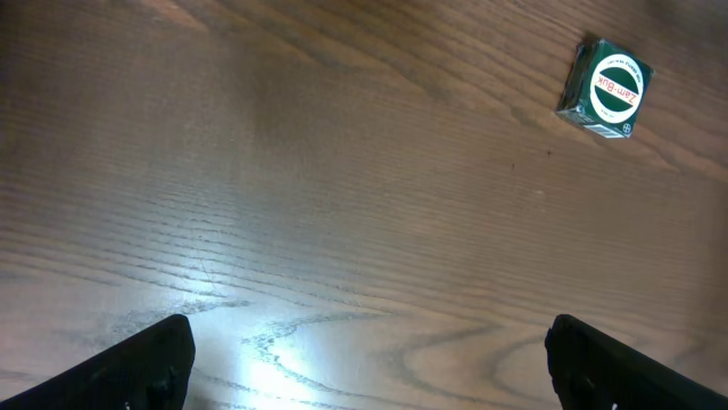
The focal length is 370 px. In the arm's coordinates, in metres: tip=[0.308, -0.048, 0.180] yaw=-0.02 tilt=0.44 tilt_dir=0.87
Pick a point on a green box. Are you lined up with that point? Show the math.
Green box: pixel (610, 78)
Going straight down, the gripper lands at: (292, 221)
Offset right in the picture ≈ 0.260 m
Offset up in the picture ≈ 0.117 m
Picture right, in the arm's axes = (cos(yaw), sin(yaw)) = (cos(-0.02), sin(-0.02)) = (1.000, -0.020)
Picture up, in the arm's axes = (-sin(yaw), cos(yaw)) = (0.020, 1.000)
Move = offset right · picture right + offset up · picture up = 0.260 · (1.000, -0.020) + 0.117 · (0.020, 1.000) = (0.262, 0.112) m
New position = tip + move = (0.308, -0.048) + (0.262, 0.112) = (0.570, 0.064) m
Distance to move = √(0.262² + 0.112²) = 0.285 m
Lined up (within 0.02 m)? 0.285 ≥ 0.02, so no
